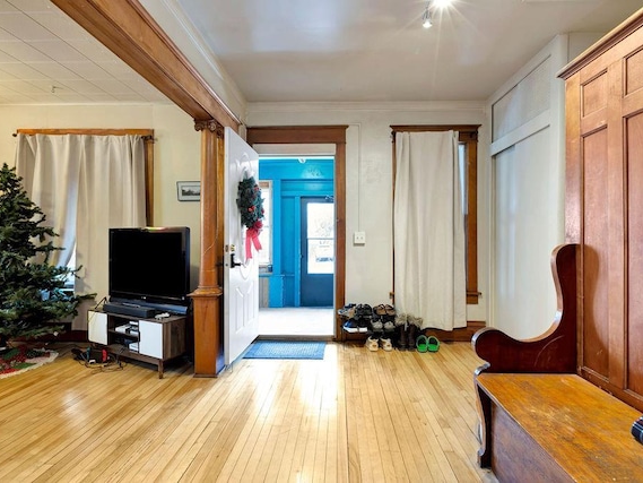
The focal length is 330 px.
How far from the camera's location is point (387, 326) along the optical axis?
11.5ft

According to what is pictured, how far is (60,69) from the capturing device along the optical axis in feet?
9.96

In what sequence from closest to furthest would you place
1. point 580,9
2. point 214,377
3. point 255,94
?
point 580,9
point 214,377
point 255,94

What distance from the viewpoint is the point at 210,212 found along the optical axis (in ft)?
9.51

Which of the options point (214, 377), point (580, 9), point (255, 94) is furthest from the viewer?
point (255, 94)

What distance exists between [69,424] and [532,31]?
414 centimetres

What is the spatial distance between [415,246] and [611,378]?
98.8 inches

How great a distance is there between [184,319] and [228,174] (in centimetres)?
135

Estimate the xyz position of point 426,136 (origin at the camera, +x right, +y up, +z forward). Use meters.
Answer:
(1.18, 1.17, 3.69)

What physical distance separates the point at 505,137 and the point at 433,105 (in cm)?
89

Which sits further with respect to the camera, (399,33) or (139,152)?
(139,152)

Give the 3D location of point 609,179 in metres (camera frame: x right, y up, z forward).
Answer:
(1.07, 0.23, 1.20)

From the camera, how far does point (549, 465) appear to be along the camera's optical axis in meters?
1.08

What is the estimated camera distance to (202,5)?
2.18 metres

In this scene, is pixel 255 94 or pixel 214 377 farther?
pixel 255 94

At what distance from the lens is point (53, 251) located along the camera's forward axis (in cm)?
374

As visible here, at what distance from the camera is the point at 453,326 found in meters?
3.66

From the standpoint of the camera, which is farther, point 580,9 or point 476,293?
point 476,293

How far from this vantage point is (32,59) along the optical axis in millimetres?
2870

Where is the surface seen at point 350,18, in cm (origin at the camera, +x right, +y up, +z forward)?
(21, 153, 229)

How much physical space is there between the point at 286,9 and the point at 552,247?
8.45ft

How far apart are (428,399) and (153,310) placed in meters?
2.43

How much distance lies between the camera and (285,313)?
5398 millimetres
